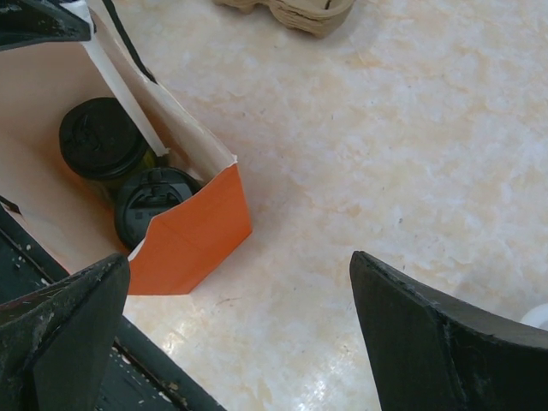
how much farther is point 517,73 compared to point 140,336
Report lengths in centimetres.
7.0
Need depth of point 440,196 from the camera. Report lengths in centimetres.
47.1
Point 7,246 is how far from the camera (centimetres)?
45.3
